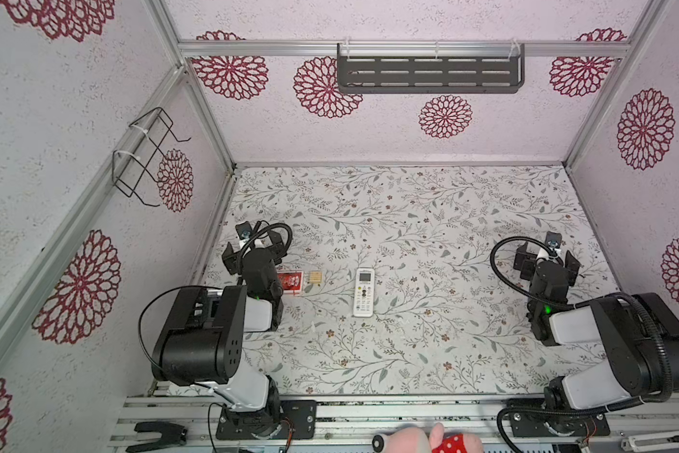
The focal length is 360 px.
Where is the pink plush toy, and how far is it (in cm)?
(405, 441), 67.4 cm
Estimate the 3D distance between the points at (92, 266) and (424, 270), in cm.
73.5
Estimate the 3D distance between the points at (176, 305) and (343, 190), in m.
0.70
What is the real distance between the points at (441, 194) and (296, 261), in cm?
49.3
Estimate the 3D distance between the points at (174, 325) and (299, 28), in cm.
75.1
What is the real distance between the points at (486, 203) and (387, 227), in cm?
32.6
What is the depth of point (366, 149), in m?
1.25
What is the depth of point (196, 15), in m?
0.89
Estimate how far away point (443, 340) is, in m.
0.86
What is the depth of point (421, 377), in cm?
80.8
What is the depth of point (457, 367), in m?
0.82
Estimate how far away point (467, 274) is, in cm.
97.4
